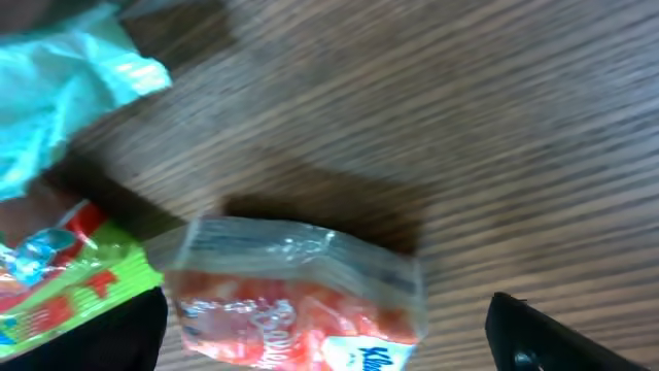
tool tip to the packet at <299, 299> (centimetres): 1.1
side offset the pale green pouch (centimetres; count right as positive): -4.8
Tool tip up/down in camera frame to the pale green pouch: up
